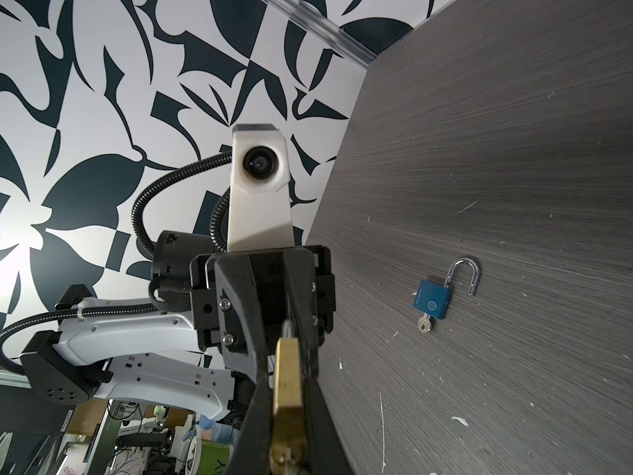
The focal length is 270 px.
(1) Depth reading at the point at 458,340?
1. 64.1 cm
2. 29.9 cm
Solution: 2
(2) What's farther from the viewpoint: the point at 402,443 or the point at 45,274?
1. the point at 45,274
2. the point at 402,443
Solution: 1
(3) i need the depth for the point at 416,33
1. 28.3 cm
2. 56.4 cm
3. 14.2 cm
Solution: 2
(4) Estimate the distance that separates the point at 402,443 and the point at 84,357.
1. 119.0 cm
2. 38.2 cm
3. 67.4 cm
4. 210.0 cm
Solution: 2
(5) How far off is the point at 461,184 from the point at 199,455?
1. 48.0 cm
2. 134.7 cm
3. 80.5 cm
4. 225.7 cm
Solution: 3
(6) Which of these two is further from the camera: the point at 461,184, the point at 199,455?
1. the point at 199,455
2. the point at 461,184
Solution: 1
(7) Please give distance of the point at 458,340 from the point at 416,33.
1. 55.6 cm
2. 115.9 cm
3. 167.3 cm
4. 80.3 cm
Solution: 1
(8) Estimate the camera's range to the point at 84,357.
1. 13.1 cm
2. 28.4 cm
Solution: 2
